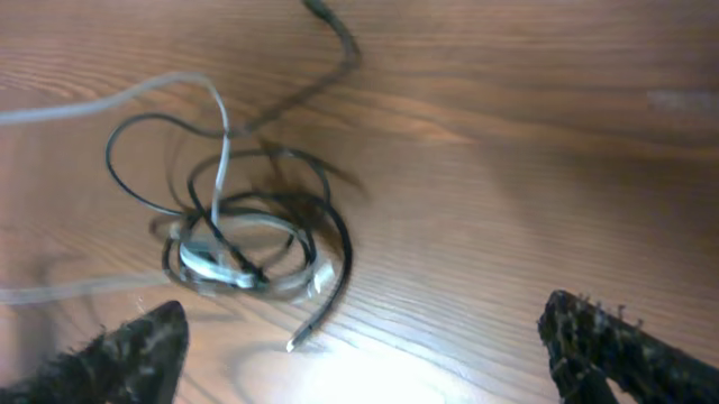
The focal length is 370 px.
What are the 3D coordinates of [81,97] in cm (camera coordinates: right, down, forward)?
(-34.7, -13.1, 45.6)

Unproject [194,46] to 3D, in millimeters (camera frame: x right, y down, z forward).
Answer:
(-177, -169, 397)

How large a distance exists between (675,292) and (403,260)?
0.166 m

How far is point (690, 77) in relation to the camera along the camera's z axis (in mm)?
230

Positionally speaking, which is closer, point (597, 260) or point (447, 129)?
point (597, 260)

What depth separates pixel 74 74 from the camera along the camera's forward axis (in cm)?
47.0

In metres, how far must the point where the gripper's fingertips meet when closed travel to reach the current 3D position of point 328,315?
0.204

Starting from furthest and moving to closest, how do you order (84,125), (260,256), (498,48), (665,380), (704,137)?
(84,125), (260,256), (498,48), (704,137), (665,380)

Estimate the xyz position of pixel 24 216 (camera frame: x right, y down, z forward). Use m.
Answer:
(-0.419, 0.020, 0.455)

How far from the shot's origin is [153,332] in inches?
3.19

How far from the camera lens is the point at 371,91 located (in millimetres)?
310

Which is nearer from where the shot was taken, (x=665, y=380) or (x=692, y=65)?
(x=665, y=380)

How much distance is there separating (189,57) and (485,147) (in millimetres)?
329

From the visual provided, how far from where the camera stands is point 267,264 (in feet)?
1.040

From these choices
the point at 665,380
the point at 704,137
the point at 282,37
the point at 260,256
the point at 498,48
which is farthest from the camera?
the point at 282,37

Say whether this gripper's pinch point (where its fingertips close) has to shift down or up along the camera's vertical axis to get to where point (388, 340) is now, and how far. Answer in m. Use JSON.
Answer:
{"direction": "down", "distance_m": 0.069}

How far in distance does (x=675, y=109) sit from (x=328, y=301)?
27.2cm

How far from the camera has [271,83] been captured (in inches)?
13.78

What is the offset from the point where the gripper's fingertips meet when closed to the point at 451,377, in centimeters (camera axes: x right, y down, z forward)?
(6.6, 8.7, 15.5)

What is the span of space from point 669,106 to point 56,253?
23.43 inches

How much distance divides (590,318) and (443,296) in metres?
0.185

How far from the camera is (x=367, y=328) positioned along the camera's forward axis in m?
0.276

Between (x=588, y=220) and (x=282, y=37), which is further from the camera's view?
(x=282, y=37)

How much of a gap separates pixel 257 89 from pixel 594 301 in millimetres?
326

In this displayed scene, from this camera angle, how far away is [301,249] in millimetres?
308

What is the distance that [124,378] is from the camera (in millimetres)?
72

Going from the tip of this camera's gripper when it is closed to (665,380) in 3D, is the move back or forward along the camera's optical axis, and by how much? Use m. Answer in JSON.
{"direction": "back", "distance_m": 0.034}
